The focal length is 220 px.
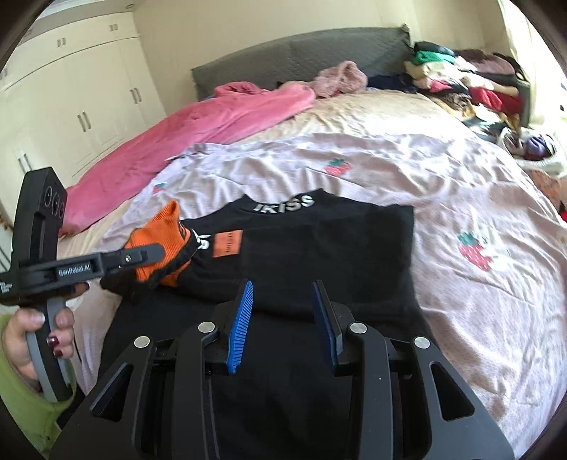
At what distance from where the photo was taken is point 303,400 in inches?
5.41

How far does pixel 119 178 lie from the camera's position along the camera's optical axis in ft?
2.509

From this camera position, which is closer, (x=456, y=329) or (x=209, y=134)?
(x=456, y=329)

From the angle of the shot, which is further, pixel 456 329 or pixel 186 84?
pixel 186 84

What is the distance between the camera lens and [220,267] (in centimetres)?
28.0

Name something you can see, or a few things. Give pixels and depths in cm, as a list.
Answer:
- orange cuff [155, 234]: 20.8 cm
- black shirt [319, 240]: 27.5 cm
- pink blanket [212, 120]: 82.8 cm
- grey headboard [301, 56]: 144.9 cm

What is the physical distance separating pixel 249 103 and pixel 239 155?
47.4 cm

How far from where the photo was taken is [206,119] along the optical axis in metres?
0.829

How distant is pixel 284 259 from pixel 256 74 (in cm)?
206.8

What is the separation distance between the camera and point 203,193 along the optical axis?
470 millimetres

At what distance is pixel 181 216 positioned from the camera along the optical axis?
1.384ft

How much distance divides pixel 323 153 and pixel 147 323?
467mm

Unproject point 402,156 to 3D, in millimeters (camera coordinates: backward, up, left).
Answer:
(-404, 167, -265)

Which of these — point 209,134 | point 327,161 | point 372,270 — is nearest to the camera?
point 372,270

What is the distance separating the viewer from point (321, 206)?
32.5 cm

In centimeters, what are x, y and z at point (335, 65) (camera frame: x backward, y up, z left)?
(-140.6, 142.8, -45.9)

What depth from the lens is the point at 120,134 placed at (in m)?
1.753

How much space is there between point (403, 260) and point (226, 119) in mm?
903
